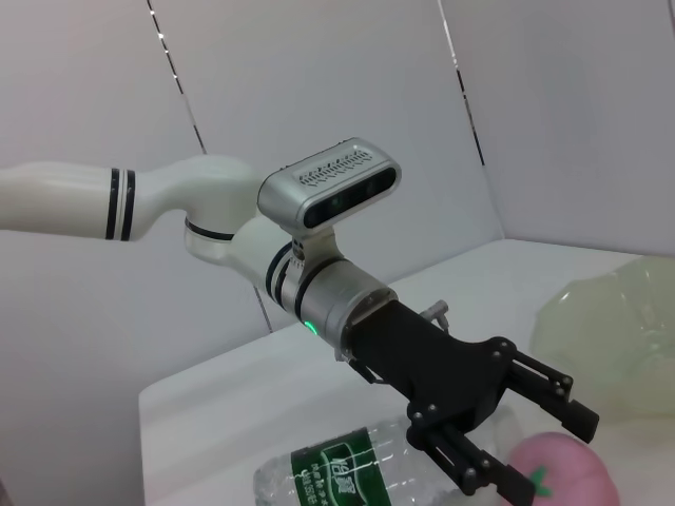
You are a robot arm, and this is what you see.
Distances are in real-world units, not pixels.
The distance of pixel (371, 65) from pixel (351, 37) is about 1.9 inches.
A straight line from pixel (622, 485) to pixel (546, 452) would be 1.9 inches long.
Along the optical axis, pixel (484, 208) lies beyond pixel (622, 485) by 24.7 inches.
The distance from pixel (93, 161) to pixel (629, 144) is 25.7 inches.
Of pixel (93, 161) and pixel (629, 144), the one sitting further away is pixel (93, 161).
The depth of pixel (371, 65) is 36.7 inches.
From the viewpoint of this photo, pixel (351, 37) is 36.1 inches away.
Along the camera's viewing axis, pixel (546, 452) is 15.2 inches out.
